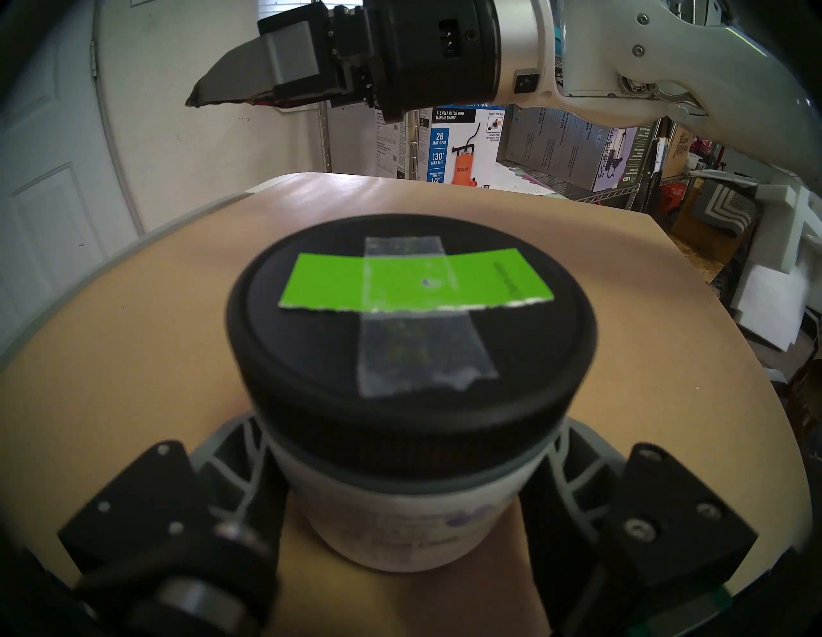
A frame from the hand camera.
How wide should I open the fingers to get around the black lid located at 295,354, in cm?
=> 7 centimeters
